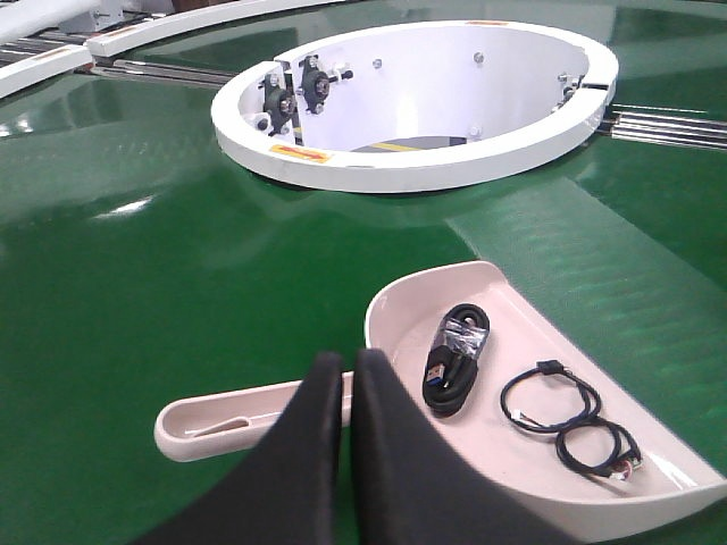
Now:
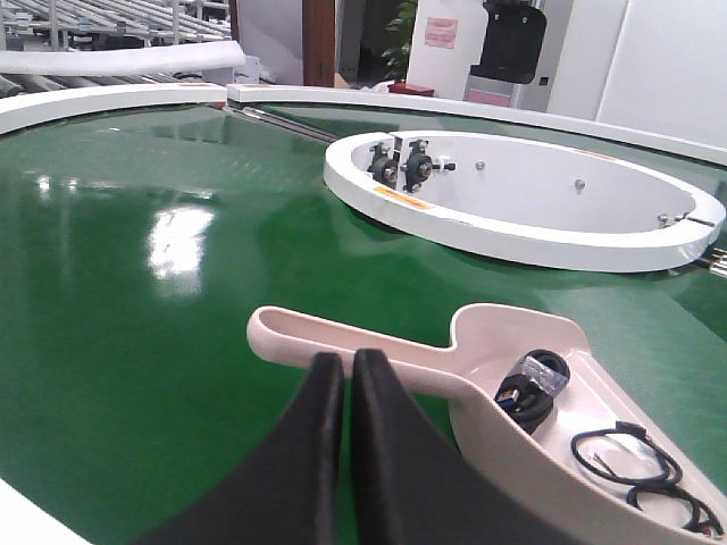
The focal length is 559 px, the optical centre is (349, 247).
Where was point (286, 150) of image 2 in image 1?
[172, 110]
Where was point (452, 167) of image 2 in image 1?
[350, 75]
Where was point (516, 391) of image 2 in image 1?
[441, 366]
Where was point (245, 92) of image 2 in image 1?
[110, 44]
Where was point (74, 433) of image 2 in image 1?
out of view
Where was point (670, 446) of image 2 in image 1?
[590, 367]
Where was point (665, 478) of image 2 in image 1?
[587, 412]
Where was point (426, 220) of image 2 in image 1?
[329, 173]
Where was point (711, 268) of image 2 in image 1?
[612, 131]
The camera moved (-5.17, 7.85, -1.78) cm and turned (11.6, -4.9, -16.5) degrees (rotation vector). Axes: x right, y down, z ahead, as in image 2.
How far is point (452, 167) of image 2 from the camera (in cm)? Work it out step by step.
In image 1: (350, 75)
Lens distortion: small
Without the rotation = (350, 75) rotated by (-11.6, 4.9, 16.5) degrees = (428, 205)
Disparity in y = 205 - 167 = 38 px
Pixels from centre = 205 - 247 = -42 px
Depth = (focal length * move down - pixels from centre * move ahead) / disparity = (559 * 7.85 - (-42) * (-1.78)) / 38 = (4388.15 - 74.76) / 38 = 4313.39 / 38 = 113.5 cm
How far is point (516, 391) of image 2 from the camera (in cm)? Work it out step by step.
In image 1: (441, 366)
Lens distortion: small
Without the rotation = (441, 366) rotated by (-11.6, 4.9, 16.5) degrees = (440, 524)
Disparity in y = 524 - 391 = 133 px
Pixels from centre = 524 - 247 = 277 px
Depth = (focal length * move down - pixels from centre * move ahead) / disparity = (559 * 7.85 - 277 * (-1.78)) / 133 = (4388.15 - (-493.06)) / 133 = 4881.21 / 133 = 36.7 cm
